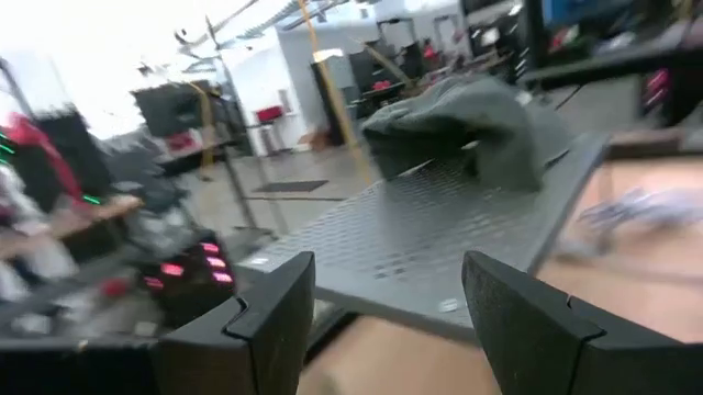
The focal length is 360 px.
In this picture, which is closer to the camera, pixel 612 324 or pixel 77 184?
pixel 612 324

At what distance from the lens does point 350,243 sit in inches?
11.01

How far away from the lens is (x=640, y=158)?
2.019 ft

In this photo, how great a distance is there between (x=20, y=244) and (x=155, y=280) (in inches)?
26.17

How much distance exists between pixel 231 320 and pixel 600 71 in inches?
47.08

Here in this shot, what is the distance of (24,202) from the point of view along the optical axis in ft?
6.96

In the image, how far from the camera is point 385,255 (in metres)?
0.24

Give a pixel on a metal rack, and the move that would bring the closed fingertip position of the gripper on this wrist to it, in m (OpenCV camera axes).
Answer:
[417,247], offset (0.033, 0.012, 0.131)

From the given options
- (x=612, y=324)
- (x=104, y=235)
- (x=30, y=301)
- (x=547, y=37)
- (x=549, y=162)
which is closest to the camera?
(x=612, y=324)

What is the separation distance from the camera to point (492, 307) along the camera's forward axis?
87 millimetres

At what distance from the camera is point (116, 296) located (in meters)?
2.60

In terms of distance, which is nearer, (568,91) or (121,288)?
(568,91)

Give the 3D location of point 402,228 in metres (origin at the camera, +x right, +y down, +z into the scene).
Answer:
(0.037, 0.021, 0.276)

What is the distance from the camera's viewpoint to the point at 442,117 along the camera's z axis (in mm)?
280

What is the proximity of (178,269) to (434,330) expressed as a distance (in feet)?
7.85

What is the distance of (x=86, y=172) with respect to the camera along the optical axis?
2286 millimetres

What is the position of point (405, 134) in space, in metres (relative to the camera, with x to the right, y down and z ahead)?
(0.049, -0.064, 0.344)

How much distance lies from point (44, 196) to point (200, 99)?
112.8 cm
